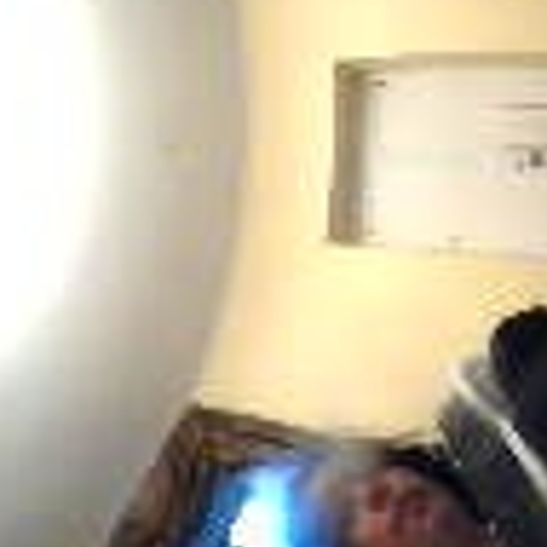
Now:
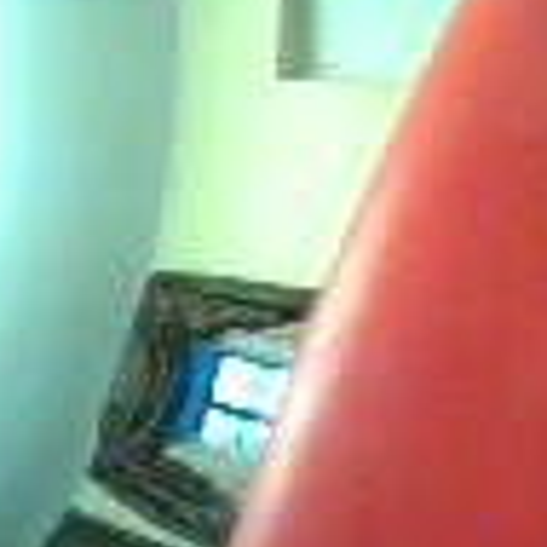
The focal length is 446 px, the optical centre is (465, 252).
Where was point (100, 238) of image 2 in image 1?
[145, 363]
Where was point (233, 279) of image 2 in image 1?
[264, 418]
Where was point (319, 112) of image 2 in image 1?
[357, 273]
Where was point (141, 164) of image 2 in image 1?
[193, 304]
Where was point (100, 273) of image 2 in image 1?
[140, 392]
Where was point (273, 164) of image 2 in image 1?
[314, 317]
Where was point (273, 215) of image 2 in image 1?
[310, 365]
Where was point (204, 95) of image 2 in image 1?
[258, 250]
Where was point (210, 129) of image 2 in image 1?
[260, 281]
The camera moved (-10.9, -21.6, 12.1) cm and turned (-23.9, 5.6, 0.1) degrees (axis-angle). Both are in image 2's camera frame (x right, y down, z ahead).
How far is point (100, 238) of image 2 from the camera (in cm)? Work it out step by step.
Same point in image 1: (145, 363)
Lens distortion: too large to triangulate
Estimated depth ≈ 240.5 cm
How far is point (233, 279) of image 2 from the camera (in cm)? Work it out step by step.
Same point in image 1: (264, 418)
Lens distortion: too large to triangulate
Estimated depth ≈ 279.2 cm
